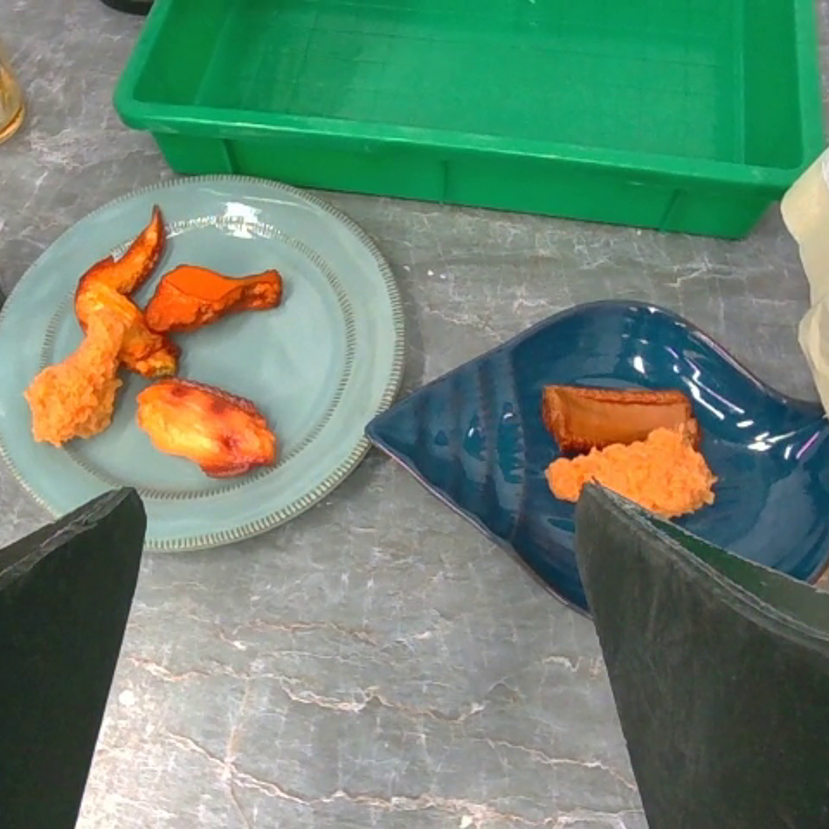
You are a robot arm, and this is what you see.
**Question:** Suppose the image were accidentally flipped top-to-bottom. On which side of centre would the green tray at pixel (601, 111) then be, left or right?
**Answer:** right

**Question:** Relative to the green tray at pixel (601, 111), is steering to the right a move toward or away from it?
**Answer:** toward

